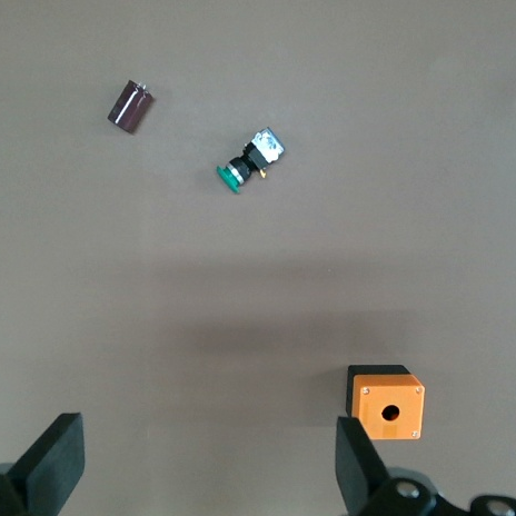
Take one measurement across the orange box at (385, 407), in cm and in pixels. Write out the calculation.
Real span ≈ 9.1 cm
Edge pixels: (385, 365), (385, 438)
Span in the image = 438 - 365 = 73 px
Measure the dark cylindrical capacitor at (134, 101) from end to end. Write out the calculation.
Real span ≈ 5.5 cm
Edge pixels: (119, 127), (144, 85)
Span in the image = √((144 - 119)² + (127 - 85)²) = 49 px
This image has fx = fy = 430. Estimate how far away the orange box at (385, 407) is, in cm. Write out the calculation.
Depth = focal length × real span / span in the image = 430 × 9.1 / 73 = 53.6 cm
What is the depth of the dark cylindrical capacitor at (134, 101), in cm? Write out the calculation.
Depth = focal length × real span / span in the image = 430 × 5.5 / 49 = 48.3 cm
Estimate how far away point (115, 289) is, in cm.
55.2
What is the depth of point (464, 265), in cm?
54.7
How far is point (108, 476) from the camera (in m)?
0.603
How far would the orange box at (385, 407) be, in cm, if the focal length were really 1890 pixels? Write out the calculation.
Depth = focal length × real span / span in the image = 1890 × 9.1 / 73 = 235.6 cm
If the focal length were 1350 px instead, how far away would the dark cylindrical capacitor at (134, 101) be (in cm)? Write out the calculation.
Depth = focal length × real span / span in the image = 1350 × 5.5 / 49 = 151.5 cm
